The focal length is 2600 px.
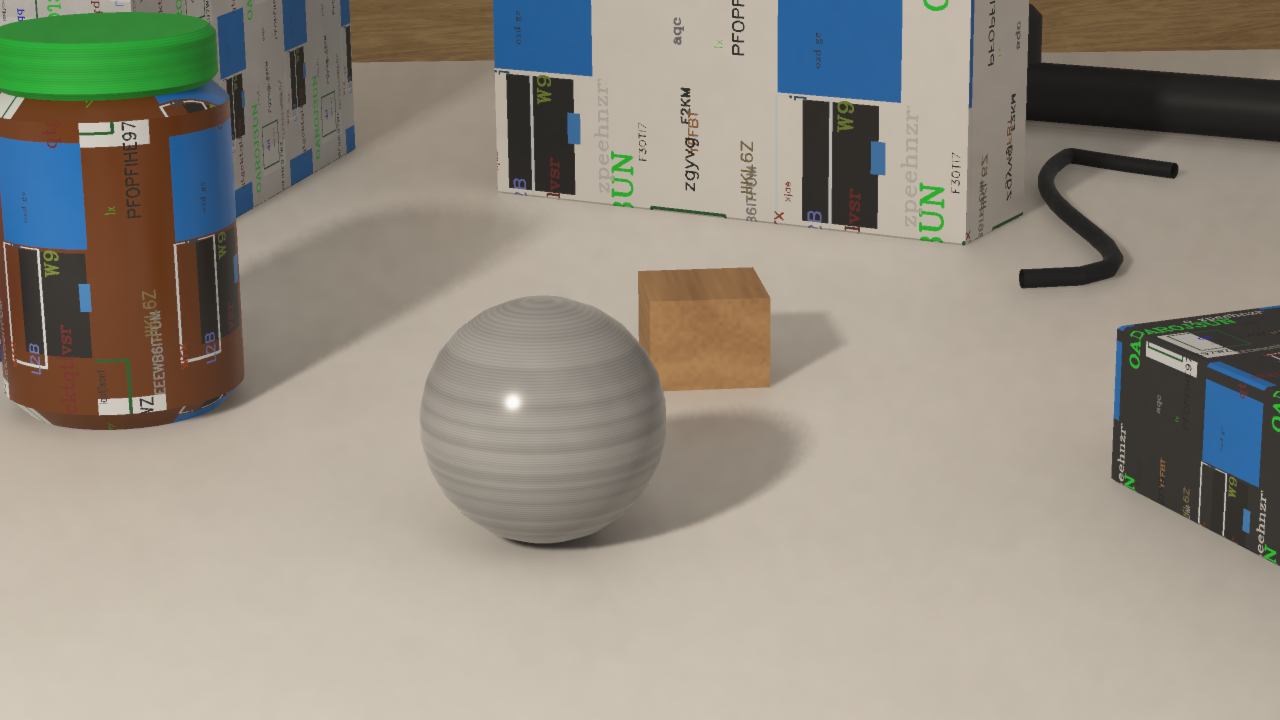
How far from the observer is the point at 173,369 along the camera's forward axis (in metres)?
0.696

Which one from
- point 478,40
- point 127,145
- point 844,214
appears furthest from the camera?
point 478,40

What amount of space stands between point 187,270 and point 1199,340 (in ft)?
0.867

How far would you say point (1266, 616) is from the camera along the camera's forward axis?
1.837 ft

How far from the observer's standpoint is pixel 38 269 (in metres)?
0.686

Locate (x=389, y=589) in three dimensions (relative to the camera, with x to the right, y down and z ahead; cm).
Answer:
(-5.6, 5.1, 58.2)

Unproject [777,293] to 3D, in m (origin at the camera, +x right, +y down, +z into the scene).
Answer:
(0.044, -0.021, 0.836)

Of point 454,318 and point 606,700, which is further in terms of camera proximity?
point 454,318

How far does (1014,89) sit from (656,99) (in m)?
0.129

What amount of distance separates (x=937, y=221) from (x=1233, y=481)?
1.016 ft

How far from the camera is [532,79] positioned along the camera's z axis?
96.9cm

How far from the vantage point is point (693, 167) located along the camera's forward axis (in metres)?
0.943

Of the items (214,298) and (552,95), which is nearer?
(214,298)

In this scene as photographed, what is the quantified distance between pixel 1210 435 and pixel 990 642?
94 mm

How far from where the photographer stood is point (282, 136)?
992mm

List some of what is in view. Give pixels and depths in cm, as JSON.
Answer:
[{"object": "block", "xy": [706, 327], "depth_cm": 72.6}, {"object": "jar", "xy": [117, 221], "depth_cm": 68.0}]

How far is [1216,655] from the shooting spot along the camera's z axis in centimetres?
53.9

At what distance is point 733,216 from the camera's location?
0.939m
